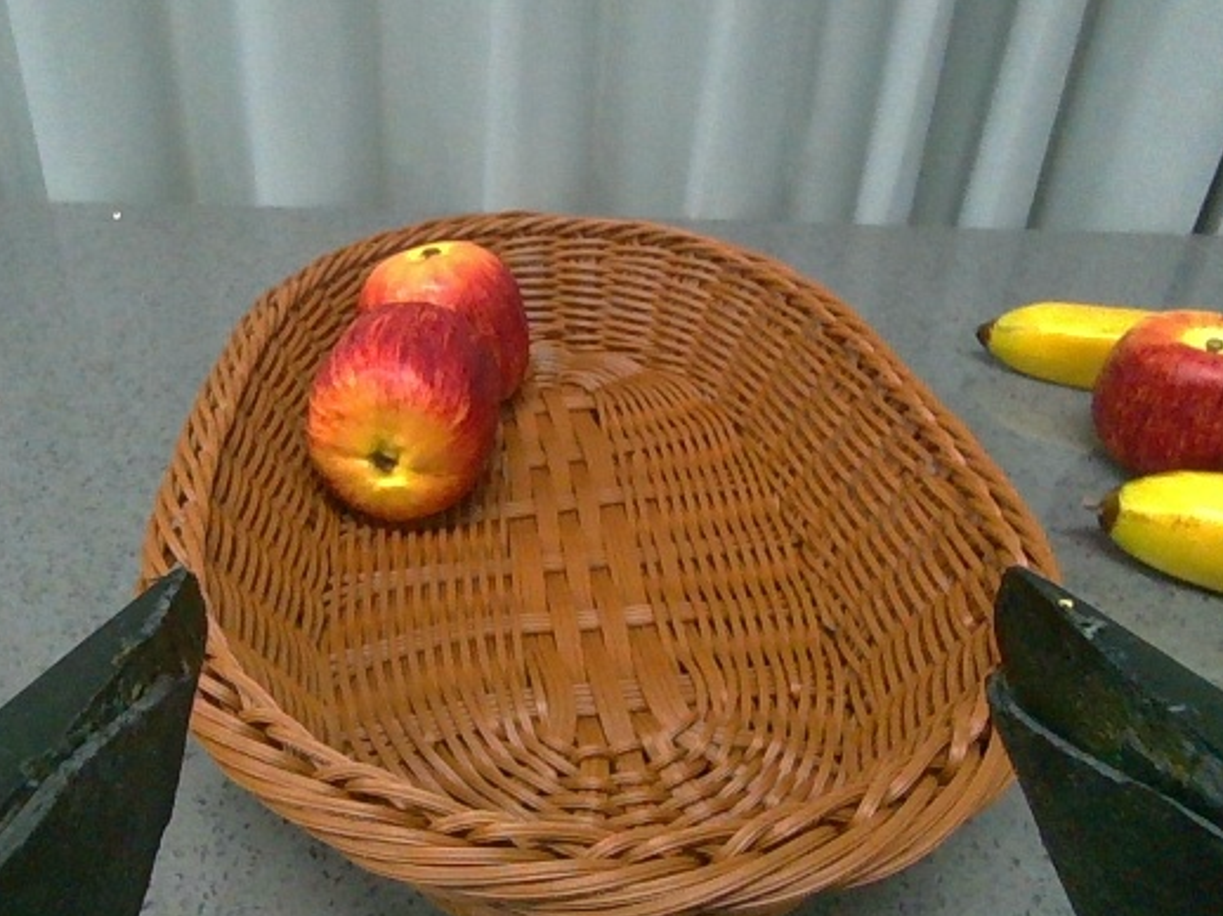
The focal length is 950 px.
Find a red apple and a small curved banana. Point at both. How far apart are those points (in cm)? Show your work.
Red apple: pixel (461, 277), depth ≈ 36.0 cm
Small curved banana: pixel (1058, 343), depth ≈ 44.7 cm
Offset across the image ≈ 28.2 cm
Depth offset = 44.7 - 36.0 = 8.7 cm
Total distance = sqrt(offset across the image^2 + depth offset^2) = sqrt(28.2^2 + 8.7^2) = 29.5 cm
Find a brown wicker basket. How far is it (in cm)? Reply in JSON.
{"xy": [659, 690], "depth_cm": 26.8}
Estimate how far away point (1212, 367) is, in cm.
35.4
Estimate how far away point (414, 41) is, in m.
0.638
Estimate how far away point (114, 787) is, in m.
0.080
